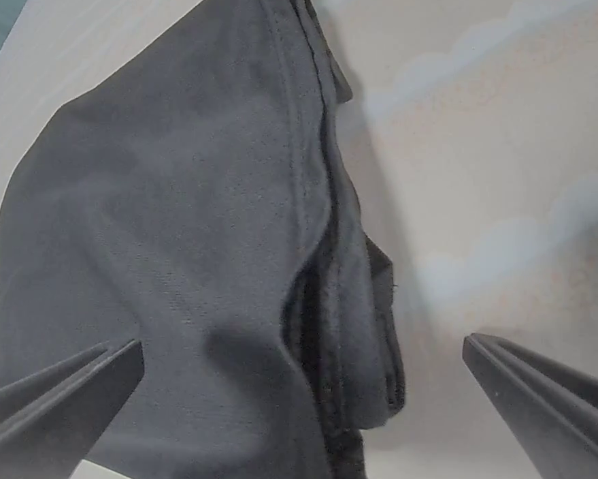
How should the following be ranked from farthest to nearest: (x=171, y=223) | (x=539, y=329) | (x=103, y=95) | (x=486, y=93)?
(x=103, y=95) > (x=171, y=223) > (x=486, y=93) > (x=539, y=329)

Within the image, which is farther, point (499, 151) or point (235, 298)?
point (235, 298)

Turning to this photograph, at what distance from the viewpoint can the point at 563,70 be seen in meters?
0.100

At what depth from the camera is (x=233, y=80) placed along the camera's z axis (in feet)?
0.517

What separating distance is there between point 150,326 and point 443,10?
7.57 inches

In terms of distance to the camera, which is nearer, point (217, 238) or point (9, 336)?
point (217, 238)

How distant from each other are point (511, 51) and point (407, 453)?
14.6cm

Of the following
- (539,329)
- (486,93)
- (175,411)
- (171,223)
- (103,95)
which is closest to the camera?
(539,329)

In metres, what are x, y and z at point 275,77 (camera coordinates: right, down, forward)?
(-0.011, -0.072, 0.147)

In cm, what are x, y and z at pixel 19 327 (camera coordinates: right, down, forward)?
(-20.0, 7.2, 21.5)

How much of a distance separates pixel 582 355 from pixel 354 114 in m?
0.118

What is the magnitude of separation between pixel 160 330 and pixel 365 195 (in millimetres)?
103

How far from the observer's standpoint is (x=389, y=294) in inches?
4.54

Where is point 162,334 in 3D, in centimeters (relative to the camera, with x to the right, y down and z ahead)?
(-5.8, 4.2, 14.6)

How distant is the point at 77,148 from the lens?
0.210m

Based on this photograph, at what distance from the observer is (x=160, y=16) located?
0.249 m

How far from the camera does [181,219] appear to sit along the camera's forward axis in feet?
0.513

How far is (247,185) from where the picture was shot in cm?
14.2

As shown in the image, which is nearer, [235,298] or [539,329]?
[539,329]

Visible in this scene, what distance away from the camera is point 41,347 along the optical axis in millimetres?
197

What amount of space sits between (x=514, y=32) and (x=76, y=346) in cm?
26.3

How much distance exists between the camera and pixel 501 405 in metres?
0.078

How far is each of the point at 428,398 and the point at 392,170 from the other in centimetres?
7.8
